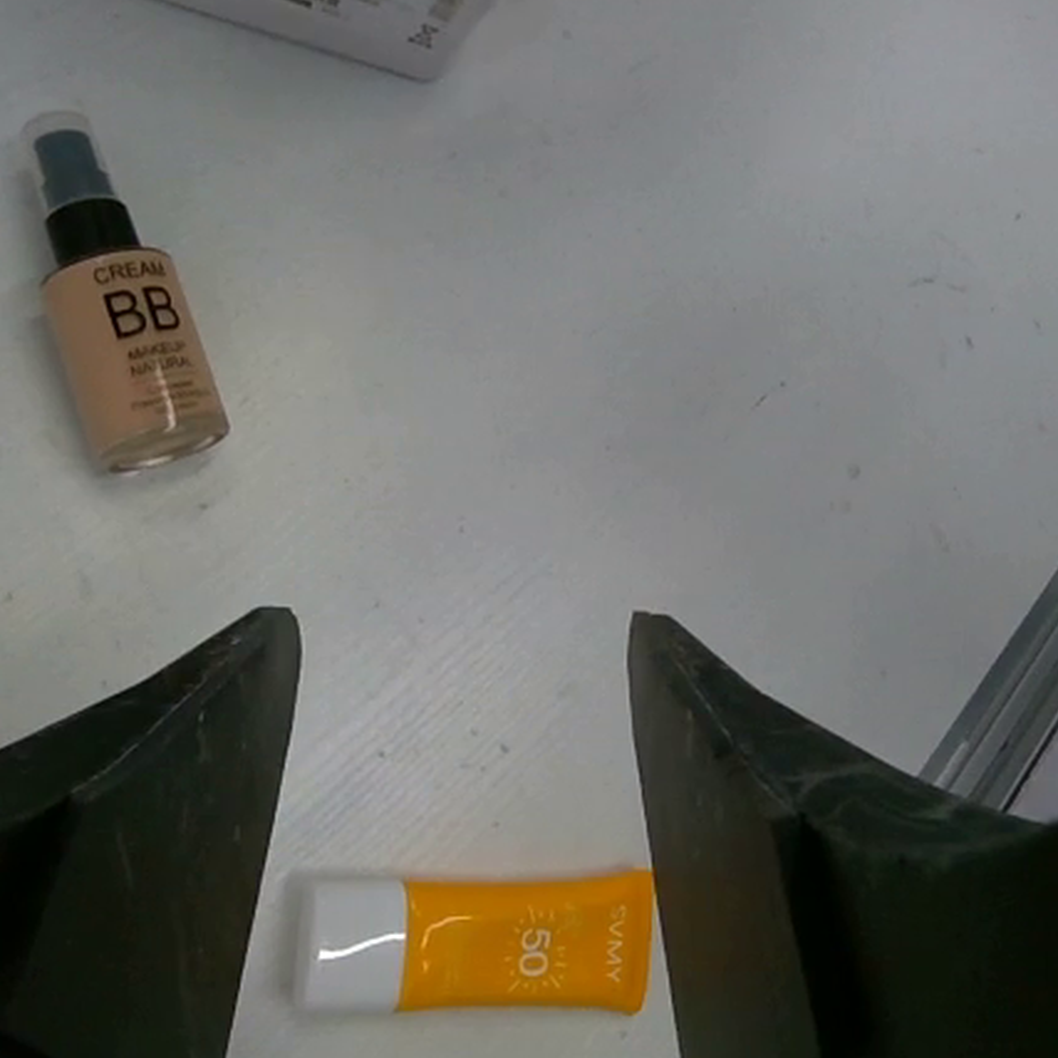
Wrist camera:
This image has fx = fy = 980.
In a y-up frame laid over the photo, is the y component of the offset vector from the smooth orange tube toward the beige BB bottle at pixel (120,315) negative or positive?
positive
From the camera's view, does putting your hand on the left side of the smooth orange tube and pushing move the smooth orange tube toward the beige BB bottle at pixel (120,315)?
no
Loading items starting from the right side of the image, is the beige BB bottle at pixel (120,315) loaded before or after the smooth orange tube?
after
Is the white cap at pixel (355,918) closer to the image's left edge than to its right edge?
yes
